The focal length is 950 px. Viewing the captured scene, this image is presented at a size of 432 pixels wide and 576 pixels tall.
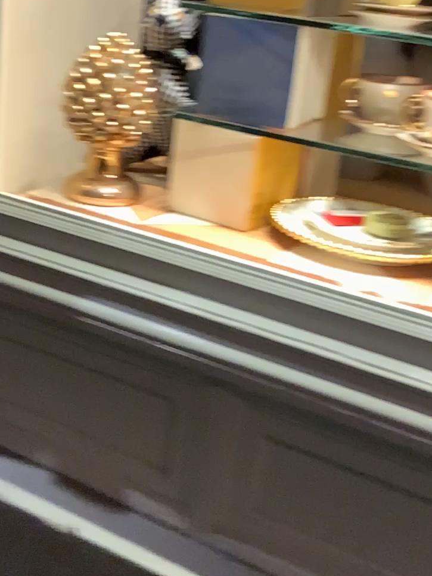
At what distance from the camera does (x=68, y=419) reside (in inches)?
49.7

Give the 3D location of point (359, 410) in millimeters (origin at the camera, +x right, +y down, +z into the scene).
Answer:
(151, 129, 1023)

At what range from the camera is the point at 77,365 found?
1.23 m

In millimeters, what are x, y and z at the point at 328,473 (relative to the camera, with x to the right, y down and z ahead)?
(125, 208, 1092)

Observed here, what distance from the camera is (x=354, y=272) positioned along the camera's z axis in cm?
120

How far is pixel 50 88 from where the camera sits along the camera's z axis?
1441 millimetres

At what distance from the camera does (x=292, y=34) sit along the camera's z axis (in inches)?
50.1

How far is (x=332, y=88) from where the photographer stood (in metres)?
1.38

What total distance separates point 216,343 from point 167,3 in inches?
24.7

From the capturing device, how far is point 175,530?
1.18 m

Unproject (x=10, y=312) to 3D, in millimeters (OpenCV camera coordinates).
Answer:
(-272, 32, 1246)

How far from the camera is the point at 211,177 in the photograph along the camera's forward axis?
135 cm

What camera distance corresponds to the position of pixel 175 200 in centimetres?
139
